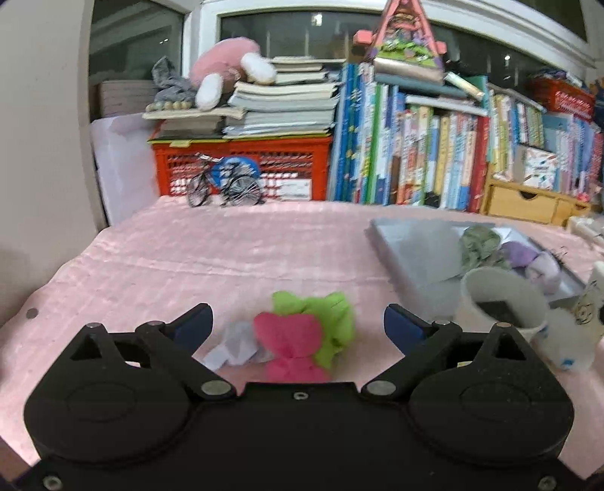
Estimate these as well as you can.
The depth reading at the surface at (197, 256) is 365 millimeters.
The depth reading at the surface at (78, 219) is 341 millimeters.
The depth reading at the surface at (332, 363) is 215 millimeters.
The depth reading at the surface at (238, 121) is 495 millimeters.
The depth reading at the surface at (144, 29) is 425 millimeters.
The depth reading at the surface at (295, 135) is 491 millimeters.
